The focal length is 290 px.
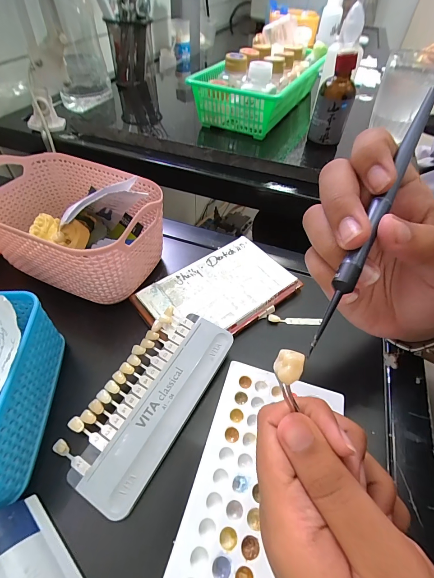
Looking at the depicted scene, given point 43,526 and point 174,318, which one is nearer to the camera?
point 43,526

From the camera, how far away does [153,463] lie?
0.648 ft

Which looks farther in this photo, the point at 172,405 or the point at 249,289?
the point at 249,289

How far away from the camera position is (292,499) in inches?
4.13

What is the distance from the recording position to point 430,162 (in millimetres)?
655

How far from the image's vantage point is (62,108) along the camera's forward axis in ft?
1.624

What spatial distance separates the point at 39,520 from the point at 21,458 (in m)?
0.037

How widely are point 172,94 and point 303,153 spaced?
624 mm

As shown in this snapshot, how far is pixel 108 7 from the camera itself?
0.505 meters

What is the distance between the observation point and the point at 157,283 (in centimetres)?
29.0

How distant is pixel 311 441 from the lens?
111 millimetres

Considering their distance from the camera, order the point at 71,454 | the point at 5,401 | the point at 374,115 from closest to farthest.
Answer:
1. the point at 5,401
2. the point at 71,454
3. the point at 374,115

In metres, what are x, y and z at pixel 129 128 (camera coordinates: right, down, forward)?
(-0.189, -0.347, 0.625)

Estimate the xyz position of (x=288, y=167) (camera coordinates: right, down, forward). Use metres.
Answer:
(0.087, -0.150, 0.356)

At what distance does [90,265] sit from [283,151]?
0.283 metres

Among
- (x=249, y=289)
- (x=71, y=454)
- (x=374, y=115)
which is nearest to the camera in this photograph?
(x=71, y=454)

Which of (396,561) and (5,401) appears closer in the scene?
(396,561)

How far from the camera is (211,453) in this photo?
0.656 feet

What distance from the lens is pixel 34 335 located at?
206mm

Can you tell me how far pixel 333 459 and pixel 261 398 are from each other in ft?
0.392

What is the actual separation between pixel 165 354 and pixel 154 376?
0.019m

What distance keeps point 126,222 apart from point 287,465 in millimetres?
299

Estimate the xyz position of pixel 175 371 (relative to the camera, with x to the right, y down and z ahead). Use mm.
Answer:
(-33, 65, 230)
